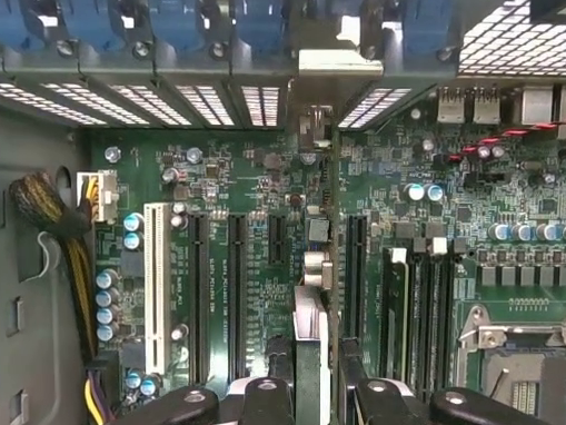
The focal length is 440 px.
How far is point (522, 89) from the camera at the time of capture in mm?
199

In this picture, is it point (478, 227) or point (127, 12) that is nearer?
point (127, 12)

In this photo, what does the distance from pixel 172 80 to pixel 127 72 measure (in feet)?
0.044

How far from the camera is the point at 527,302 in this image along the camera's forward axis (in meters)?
0.232

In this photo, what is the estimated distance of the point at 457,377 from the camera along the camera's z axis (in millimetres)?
233

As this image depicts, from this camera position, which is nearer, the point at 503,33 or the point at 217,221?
the point at 503,33

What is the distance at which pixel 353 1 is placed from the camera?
10.7 cm

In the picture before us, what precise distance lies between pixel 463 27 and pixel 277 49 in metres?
0.050

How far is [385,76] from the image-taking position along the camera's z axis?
0.397ft

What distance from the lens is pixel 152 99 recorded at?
0.497 ft

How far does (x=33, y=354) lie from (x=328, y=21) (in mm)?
176

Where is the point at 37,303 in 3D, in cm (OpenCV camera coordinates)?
(-10.6, 3.9, 18.7)

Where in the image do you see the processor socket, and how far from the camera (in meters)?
(519, 358), 0.232 meters

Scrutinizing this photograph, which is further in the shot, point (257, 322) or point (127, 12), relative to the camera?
point (257, 322)

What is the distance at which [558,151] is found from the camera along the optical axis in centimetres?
22.8

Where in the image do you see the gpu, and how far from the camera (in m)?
(309,365), 0.134 m

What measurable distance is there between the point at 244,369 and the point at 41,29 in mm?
181

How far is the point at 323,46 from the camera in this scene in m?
0.118

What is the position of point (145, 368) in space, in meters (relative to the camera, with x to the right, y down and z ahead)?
(-0.071, 0.081, 0.225)
